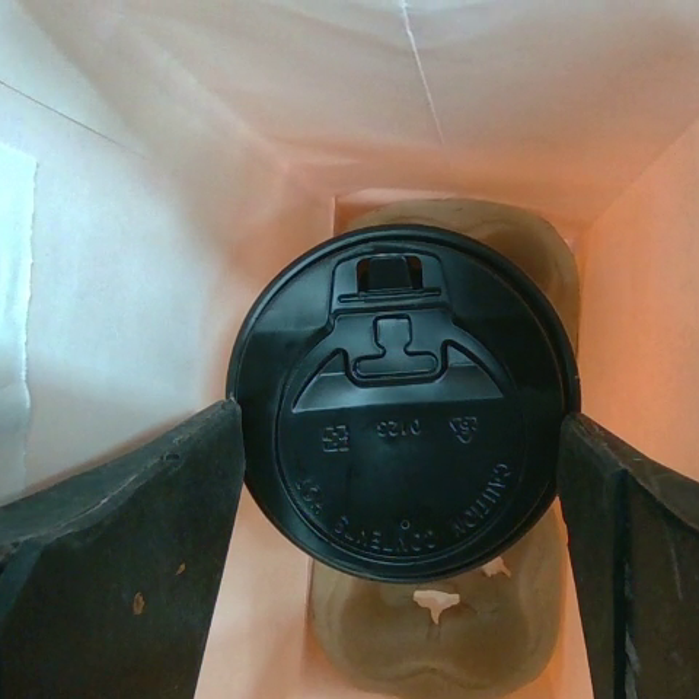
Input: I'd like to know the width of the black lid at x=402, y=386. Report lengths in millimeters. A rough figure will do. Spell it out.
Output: Seventy-eight millimetres.
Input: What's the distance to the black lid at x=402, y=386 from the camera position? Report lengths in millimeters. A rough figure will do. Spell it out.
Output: One hundred forty-three millimetres.
